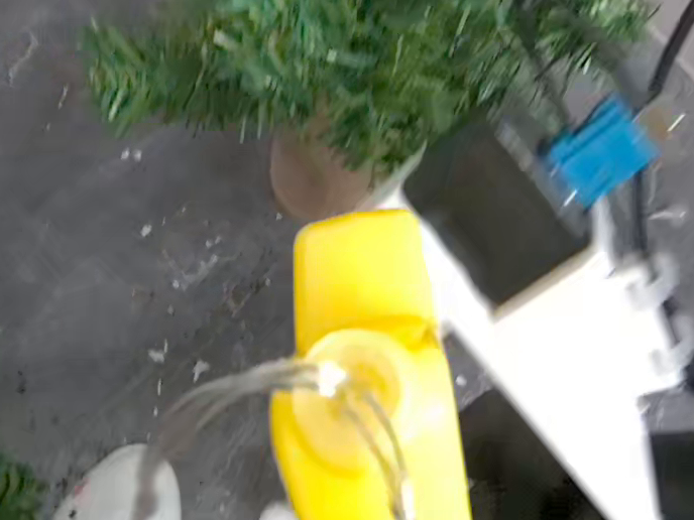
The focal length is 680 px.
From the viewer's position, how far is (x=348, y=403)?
0.224ft

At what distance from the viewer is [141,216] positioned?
1.419ft

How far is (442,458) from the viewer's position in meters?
0.069

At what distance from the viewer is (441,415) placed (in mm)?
70

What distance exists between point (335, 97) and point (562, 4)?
95mm

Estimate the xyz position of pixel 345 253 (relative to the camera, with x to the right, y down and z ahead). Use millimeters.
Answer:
(0, -1, 77)

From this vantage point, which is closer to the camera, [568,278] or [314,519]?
[314,519]

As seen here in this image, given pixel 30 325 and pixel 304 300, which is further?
pixel 30 325

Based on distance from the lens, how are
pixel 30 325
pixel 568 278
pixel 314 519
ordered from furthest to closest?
1. pixel 30 325
2. pixel 568 278
3. pixel 314 519

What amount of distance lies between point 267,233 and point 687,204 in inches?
13.16

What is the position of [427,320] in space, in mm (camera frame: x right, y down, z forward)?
(9, 6, 73)

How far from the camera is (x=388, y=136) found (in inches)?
10.10

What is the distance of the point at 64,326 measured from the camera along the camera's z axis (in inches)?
15.54

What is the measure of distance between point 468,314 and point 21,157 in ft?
1.266

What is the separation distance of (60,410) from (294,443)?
342 mm

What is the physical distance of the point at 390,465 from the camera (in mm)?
67

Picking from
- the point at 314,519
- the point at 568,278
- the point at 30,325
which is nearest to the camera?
the point at 314,519

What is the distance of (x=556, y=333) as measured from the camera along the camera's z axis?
0.427ft

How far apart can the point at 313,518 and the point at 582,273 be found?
8.3 cm

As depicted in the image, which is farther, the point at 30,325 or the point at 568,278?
the point at 30,325

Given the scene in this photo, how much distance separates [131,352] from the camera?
1.293 ft

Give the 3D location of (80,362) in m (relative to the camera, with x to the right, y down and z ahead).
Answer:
(-0.141, 0.052, 0.387)
